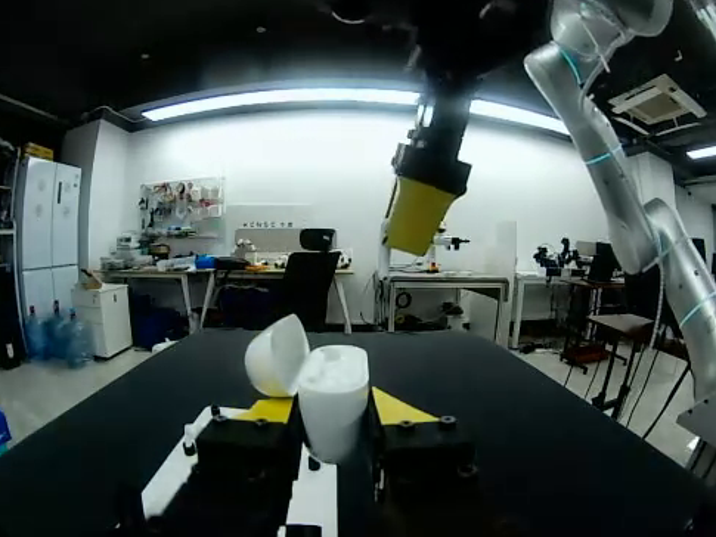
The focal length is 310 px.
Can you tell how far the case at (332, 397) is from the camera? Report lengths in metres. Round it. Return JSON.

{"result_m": 0.09}

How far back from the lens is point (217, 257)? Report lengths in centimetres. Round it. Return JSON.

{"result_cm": 277}

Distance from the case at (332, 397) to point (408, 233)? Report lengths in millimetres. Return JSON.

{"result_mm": 76}

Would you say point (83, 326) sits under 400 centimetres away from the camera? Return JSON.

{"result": true}

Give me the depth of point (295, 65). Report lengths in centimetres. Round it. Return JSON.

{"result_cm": 264}

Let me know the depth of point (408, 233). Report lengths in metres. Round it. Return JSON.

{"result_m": 0.13}

